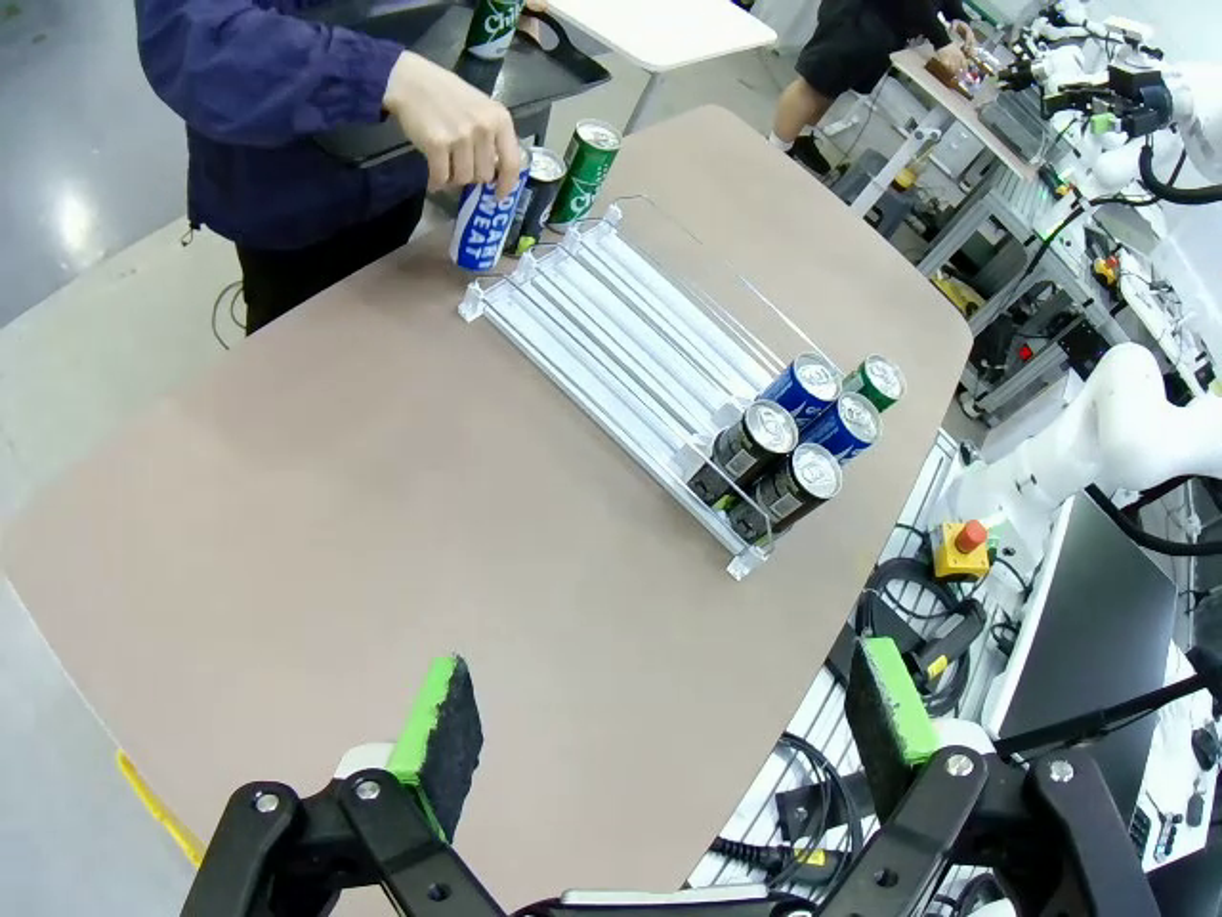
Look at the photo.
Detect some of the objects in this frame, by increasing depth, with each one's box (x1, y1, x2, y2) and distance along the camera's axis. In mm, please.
1. black soda can: [727, 443, 842, 544]; 563 mm
2. black soda can: [687, 399, 798, 506]; 564 mm
3. green soda can: [842, 355, 907, 413]; 629 mm
4. black soda can: [506, 147, 565, 256]; 637 mm
5. green soda can: [550, 118, 622, 227]; 660 mm
6. black tray: [315, 0, 609, 168]; 717 mm
7. black monitor: [983, 495, 1176, 820]; 917 mm

